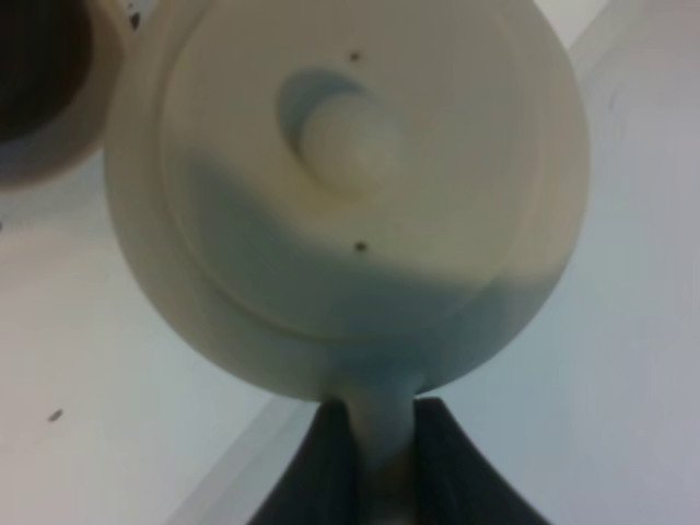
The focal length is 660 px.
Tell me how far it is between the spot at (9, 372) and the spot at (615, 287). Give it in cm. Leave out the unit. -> 37.1
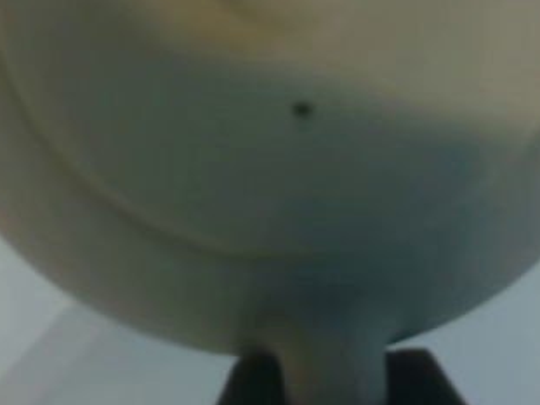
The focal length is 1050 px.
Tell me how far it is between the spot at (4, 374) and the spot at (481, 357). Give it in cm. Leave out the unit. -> 20.9
